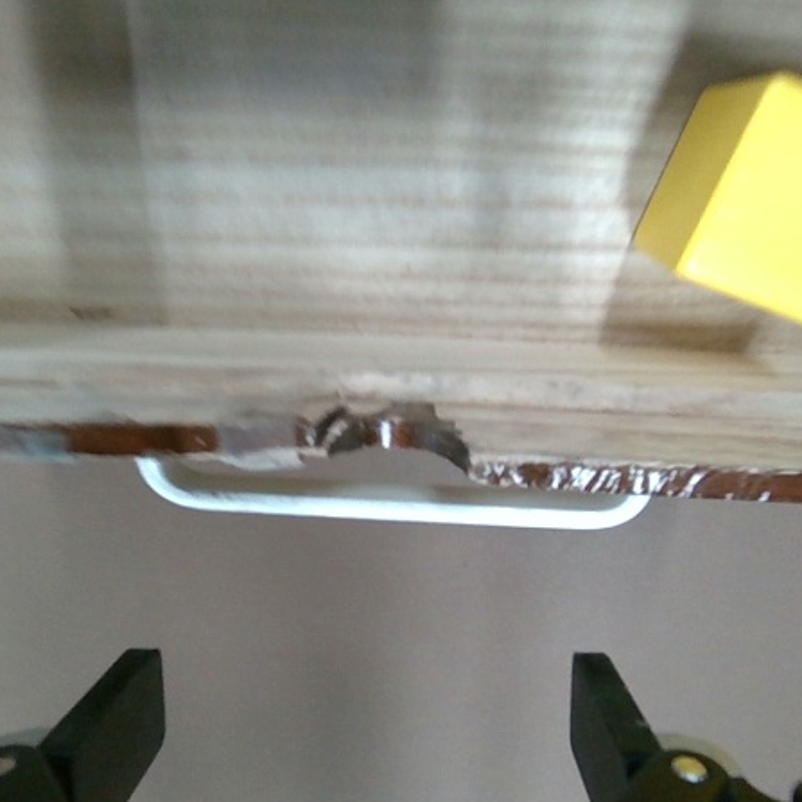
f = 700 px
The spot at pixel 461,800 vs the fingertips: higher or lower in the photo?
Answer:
lower
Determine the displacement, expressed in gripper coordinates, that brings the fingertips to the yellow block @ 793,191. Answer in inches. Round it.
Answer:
right by 4, then up by 5, then forward by 1
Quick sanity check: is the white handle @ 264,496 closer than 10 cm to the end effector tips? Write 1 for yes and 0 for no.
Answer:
0
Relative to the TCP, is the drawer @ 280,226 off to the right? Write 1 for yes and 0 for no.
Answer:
0
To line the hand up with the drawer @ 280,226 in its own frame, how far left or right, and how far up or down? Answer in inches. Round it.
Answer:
left by 1, then up by 5
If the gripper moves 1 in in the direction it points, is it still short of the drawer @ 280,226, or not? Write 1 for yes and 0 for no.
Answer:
1
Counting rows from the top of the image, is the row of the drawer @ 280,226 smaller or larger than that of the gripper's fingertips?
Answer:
smaller
